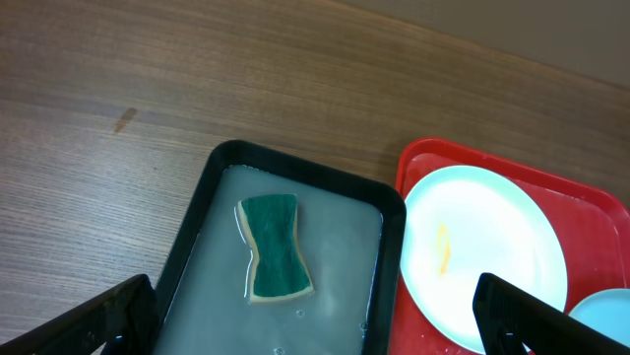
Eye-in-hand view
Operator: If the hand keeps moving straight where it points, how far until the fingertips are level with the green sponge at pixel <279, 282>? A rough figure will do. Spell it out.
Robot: Thirteen centimetres
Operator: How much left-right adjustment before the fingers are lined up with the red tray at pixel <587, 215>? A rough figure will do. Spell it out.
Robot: Thirty-three centimetres right
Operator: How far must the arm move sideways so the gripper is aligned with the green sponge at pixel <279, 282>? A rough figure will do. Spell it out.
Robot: Three centimetres left
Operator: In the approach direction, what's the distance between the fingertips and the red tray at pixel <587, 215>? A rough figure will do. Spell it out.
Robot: Twenty-five centimetres
